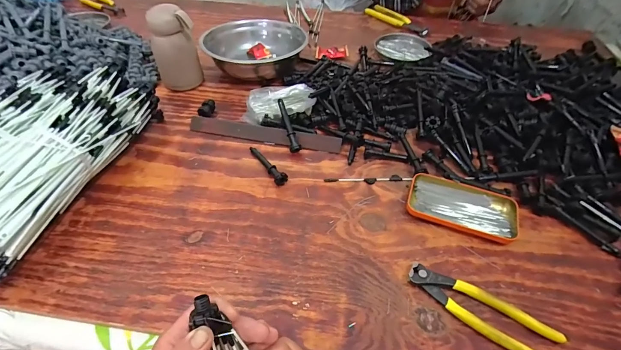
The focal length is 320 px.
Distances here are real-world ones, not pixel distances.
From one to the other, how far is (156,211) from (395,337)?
1.158 feet

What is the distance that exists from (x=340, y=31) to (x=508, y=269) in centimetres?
73.1

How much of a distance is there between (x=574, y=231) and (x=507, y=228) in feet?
0.32

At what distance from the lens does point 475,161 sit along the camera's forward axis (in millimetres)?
532

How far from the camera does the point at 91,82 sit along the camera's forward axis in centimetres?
46.3

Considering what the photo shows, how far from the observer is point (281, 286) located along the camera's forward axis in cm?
38.9

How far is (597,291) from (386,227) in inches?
10.27

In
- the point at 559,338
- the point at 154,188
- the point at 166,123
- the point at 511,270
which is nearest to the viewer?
the point at 559,338

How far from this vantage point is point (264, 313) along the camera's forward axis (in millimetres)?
366

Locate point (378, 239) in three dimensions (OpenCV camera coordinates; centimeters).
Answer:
(9.2, 8.8, 43.8)

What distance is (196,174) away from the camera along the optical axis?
1.662ft

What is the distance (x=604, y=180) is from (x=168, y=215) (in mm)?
657

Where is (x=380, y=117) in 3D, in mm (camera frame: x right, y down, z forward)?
(126, -104, 587)

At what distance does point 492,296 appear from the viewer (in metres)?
0.38

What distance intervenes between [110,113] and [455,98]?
0.58m

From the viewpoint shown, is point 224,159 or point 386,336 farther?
point 224,159

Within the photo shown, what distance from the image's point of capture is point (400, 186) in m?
0.50

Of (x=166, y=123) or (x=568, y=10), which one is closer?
(x=166, y=123)

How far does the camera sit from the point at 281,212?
1.516ft

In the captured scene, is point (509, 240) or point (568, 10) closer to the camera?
point (509, 240)

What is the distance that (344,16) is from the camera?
39.19 inches

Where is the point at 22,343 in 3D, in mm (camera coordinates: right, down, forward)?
(-324, 189, 364)

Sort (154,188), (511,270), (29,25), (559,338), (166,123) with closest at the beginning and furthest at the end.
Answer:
(559,338)
(511,270)
(154,188)
(166,123)
(29,25)
